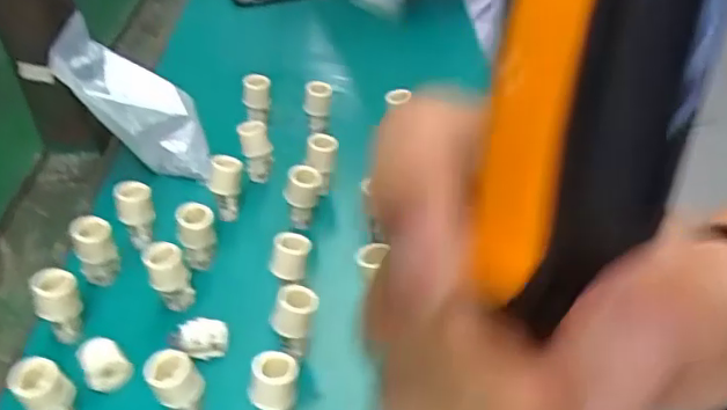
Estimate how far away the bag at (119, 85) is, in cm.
48.3
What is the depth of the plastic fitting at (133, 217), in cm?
41.8
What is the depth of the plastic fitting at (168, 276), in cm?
37.6
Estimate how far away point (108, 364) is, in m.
0.333
